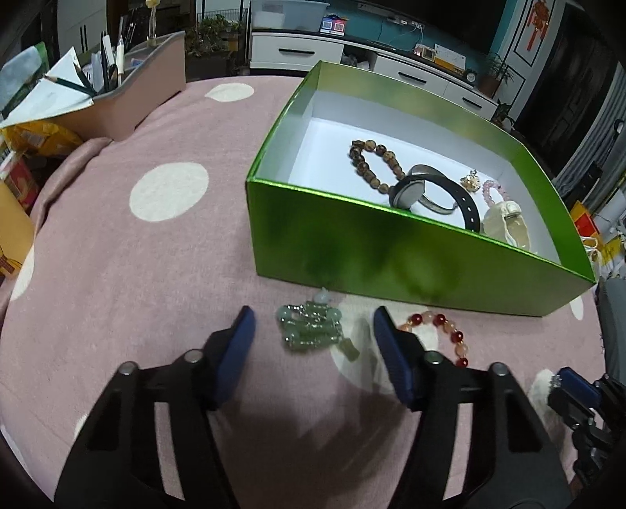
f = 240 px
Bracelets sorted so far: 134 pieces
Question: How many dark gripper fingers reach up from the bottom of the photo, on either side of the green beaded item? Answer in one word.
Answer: Two

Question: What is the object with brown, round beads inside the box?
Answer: It is a beaded bracelet.

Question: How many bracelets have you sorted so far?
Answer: 134 pieces

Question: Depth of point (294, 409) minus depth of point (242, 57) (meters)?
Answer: -1.155

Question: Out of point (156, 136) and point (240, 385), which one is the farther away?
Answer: point (156, 136)

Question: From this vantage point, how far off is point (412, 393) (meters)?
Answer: 0.063

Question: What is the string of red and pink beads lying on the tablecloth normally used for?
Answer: It is normally worn around the wrist as jewellery.

